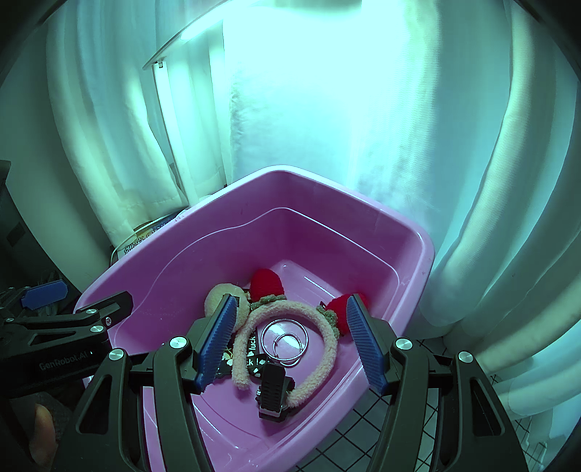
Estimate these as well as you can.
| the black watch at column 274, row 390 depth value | 20.2 centimeters |
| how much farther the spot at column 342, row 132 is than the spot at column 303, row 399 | 6.0 centimeters |
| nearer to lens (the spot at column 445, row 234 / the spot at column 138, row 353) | The spot at column 445, row 234 |
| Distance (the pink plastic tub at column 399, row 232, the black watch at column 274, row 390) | 22.0 centimeters |
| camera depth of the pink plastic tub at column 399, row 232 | 23.0 centimeters |
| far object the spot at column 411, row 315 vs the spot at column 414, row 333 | The spot at column 414, row 333 |
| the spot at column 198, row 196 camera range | 54.4 centimeters |
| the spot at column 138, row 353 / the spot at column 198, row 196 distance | 42.0 centimeters |
